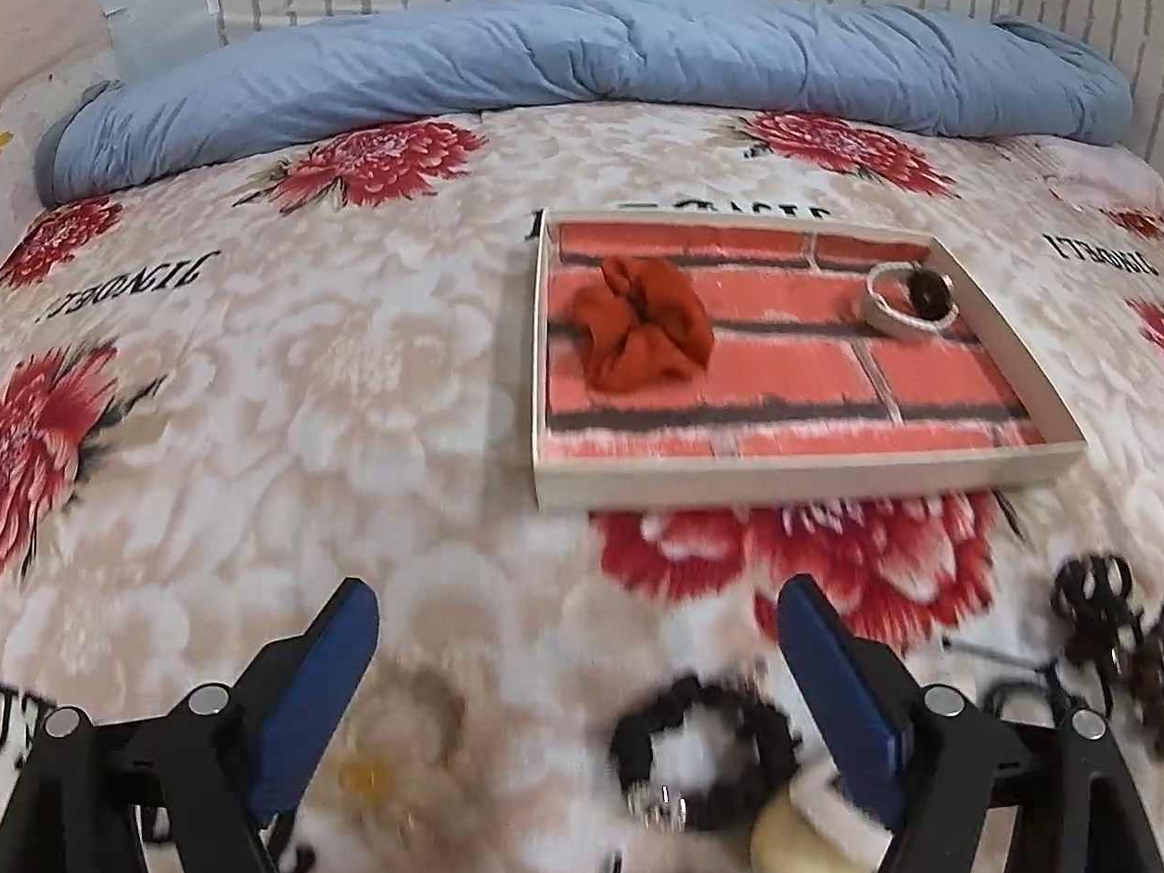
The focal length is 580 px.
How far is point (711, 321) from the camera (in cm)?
35.4
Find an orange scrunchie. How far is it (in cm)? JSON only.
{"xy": [644, 321], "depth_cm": 30.4}
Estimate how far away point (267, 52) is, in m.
0.630
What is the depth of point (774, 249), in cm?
41.2
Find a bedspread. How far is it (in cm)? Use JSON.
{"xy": [221, 392], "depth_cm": 32.2}
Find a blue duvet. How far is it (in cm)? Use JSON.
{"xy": [916, 70], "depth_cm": 62.8}
